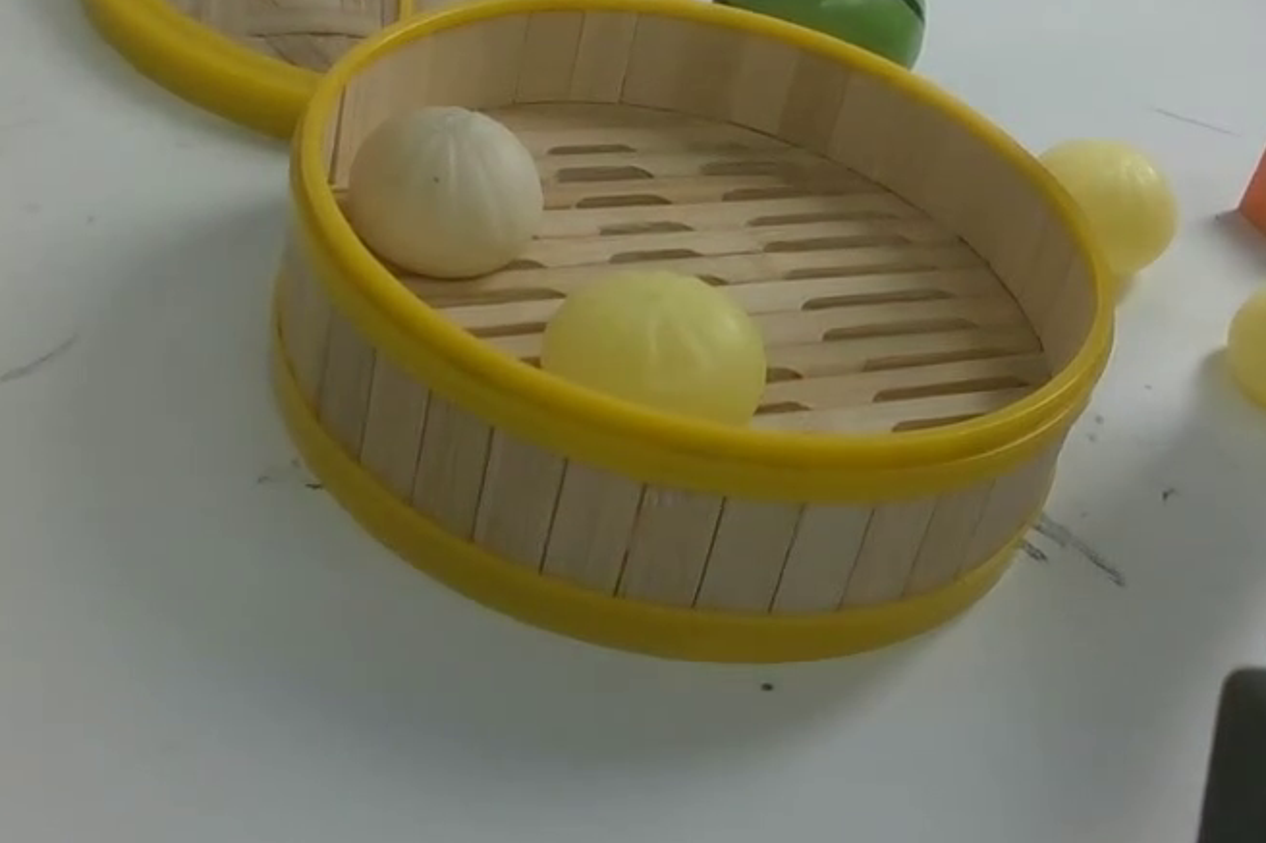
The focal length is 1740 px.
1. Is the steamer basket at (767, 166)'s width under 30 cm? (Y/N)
Y.
